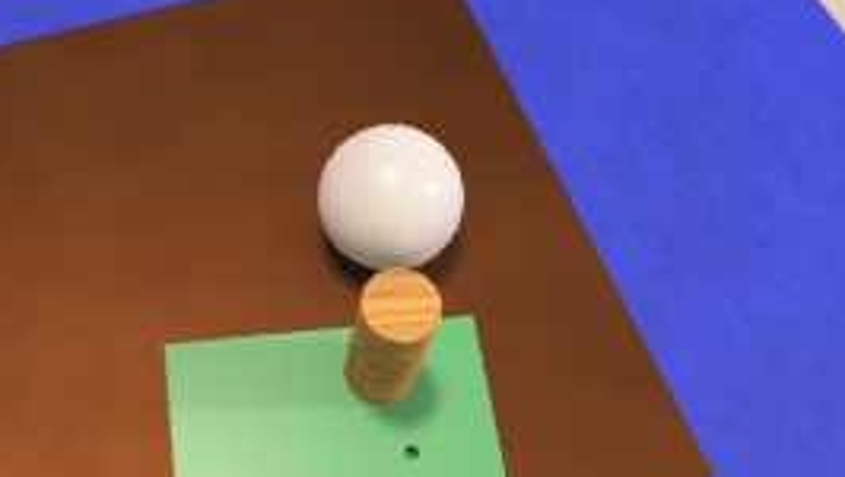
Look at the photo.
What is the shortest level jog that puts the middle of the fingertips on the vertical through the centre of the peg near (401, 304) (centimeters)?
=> 14.2
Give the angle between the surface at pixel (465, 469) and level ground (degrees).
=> 0
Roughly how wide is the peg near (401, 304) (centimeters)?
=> 2.6
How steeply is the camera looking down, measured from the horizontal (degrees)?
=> 61
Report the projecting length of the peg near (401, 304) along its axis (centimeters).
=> 6.0
